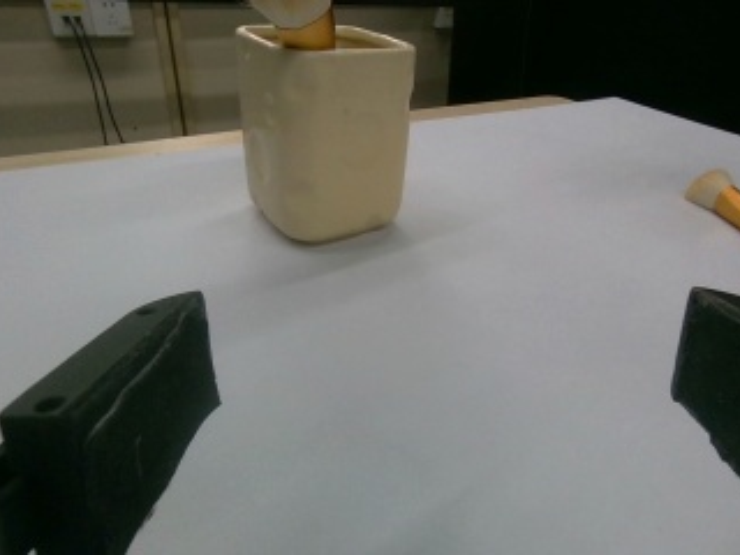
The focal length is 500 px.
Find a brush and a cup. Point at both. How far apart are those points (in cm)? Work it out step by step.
Brush: pixel (711, 190), depth ≈ 38.5 cm
Cup: pixel (322, 98), depth ≈ 24.8 cm
Difference in the image plane ≈ 28.1 cm
Depth difference = 38.5 − 24.8 = 13.7 cm
Total distance = √(difference in the image plane² + depth difference²) = √(28.1² + 13.7²) = 31.3 cm
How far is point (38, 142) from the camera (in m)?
1.24
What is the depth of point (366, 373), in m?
0.21
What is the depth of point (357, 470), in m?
0.18
